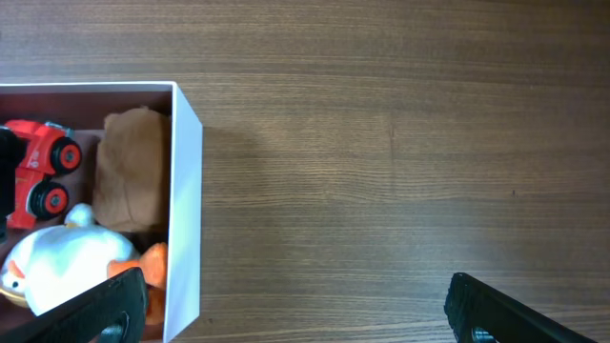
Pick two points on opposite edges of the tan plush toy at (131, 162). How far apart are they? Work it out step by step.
Real size ≈ 9.9 cm
Endpoints: (129, 232), (133, 109)
Size in the image = √((133 - 129)² + (232 - 109)²) = 123 px
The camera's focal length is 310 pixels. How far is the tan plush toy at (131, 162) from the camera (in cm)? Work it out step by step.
Depth = focal length × real size / size in the image = 310 × 9.9 / 123 = 25.0 cm
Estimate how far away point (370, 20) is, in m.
0.380
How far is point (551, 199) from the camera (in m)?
0.340
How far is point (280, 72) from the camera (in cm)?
35.3
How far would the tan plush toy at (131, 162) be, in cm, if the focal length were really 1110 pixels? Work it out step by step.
Depth = focal length × real size / size in the image = 1110 × 9.9 / 123 = 89.3 cm
